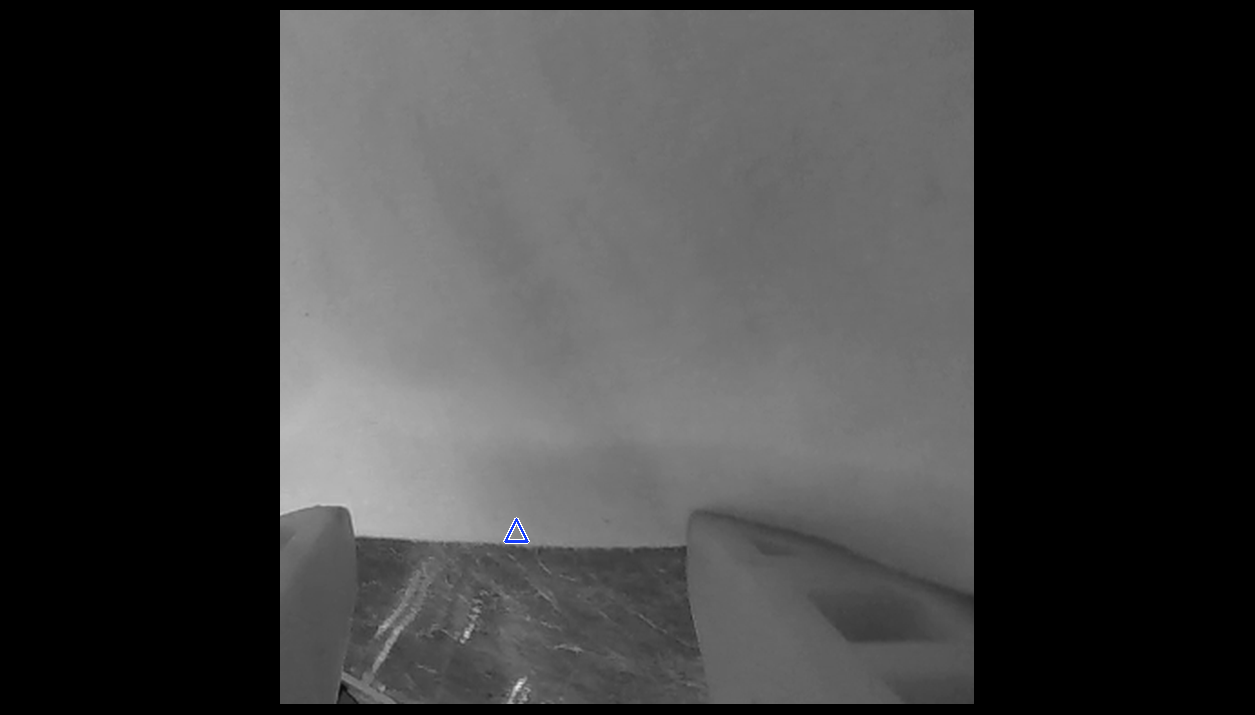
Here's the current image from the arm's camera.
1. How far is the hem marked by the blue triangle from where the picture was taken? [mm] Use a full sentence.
The estimated depth of the hem marked by the blue triangle from the camera is 125 mm.
